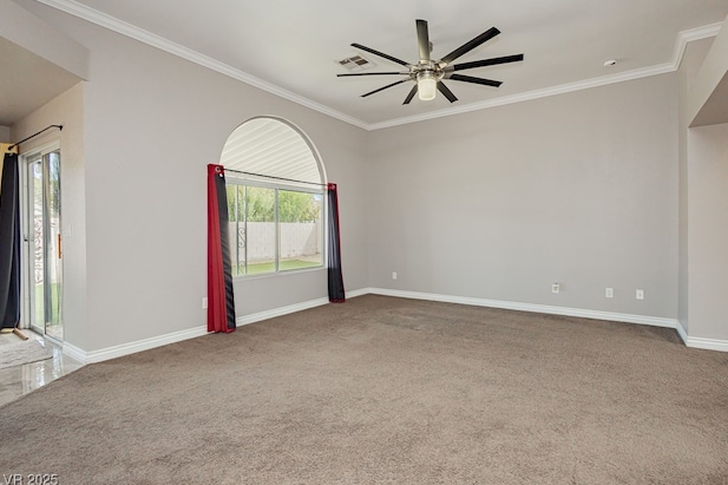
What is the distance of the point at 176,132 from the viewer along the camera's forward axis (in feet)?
13.4

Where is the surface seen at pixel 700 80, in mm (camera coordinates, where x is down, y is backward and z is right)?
(-1432, -3311, 2979)

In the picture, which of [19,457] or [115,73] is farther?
[115,73]

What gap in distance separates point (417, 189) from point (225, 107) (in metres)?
3.33

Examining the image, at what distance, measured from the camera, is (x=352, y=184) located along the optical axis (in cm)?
675

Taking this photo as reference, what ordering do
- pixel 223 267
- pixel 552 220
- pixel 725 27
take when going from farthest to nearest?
pixel 552 220 → pixel 223 267 → pixel 725 27

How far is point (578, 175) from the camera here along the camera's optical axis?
5112mm

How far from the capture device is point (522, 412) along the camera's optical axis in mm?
2486

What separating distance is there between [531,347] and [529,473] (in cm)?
218

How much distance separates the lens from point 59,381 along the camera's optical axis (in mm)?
3051

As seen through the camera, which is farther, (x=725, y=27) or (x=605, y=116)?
(x=605, y=116)

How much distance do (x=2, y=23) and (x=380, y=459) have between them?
3.67 m

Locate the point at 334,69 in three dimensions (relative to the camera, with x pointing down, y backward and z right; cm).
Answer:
(-211, -461, -36)

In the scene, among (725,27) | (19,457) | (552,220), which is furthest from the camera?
(552,220)

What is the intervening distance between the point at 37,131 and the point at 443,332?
4.99 metres

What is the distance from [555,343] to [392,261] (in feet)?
11.0

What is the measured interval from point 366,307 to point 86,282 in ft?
11.8

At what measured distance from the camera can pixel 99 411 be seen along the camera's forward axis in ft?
8.37

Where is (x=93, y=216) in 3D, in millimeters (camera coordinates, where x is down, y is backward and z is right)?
(-236, -3473, -2453)

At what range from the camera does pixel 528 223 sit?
216 inches

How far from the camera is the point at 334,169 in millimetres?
6365

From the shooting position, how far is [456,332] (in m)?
4.45

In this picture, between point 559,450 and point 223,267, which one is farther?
point 223,267
